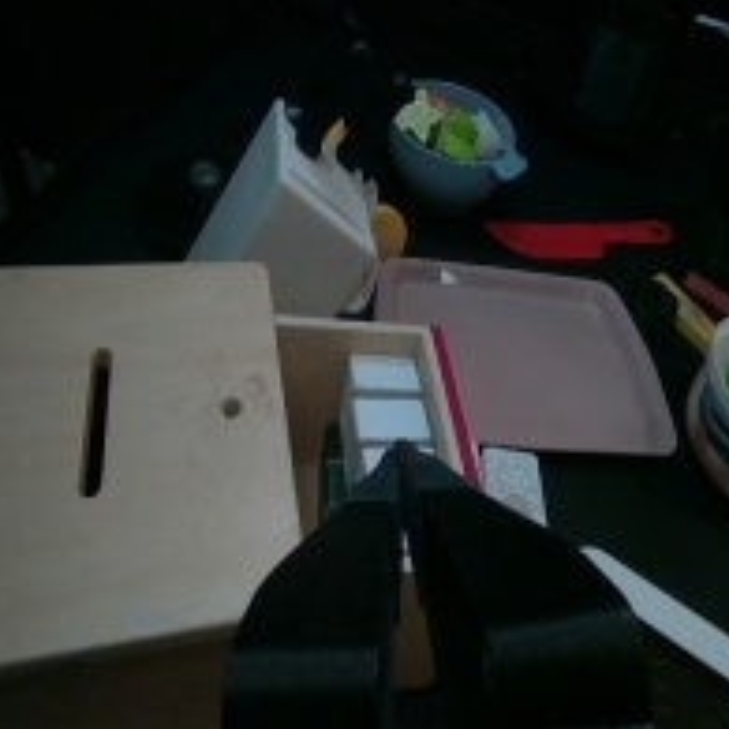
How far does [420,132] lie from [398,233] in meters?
0.11

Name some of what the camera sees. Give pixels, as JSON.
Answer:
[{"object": "wooden box", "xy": [99, 461]}]

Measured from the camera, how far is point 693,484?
1.410ft

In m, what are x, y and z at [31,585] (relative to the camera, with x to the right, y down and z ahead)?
(-0.118, 0.059, 0.210)

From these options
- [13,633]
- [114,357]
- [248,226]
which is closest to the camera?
[13,633]

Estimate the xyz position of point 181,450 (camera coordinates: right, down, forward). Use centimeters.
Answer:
(-7.6, 2.7, 24.7)

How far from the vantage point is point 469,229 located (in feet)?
1.92

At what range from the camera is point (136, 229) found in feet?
1.67

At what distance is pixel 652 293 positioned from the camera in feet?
1.77

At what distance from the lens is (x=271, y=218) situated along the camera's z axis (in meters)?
0.36

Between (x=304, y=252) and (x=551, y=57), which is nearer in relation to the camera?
(x=304, y=252)

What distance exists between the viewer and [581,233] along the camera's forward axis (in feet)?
2.00

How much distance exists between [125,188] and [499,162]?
0.35m

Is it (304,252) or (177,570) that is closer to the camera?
(177,570)

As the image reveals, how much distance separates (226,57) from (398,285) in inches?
13.40

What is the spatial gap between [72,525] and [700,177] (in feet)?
2.46

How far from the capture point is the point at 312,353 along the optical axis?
1.087 feet

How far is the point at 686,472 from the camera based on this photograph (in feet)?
1.43
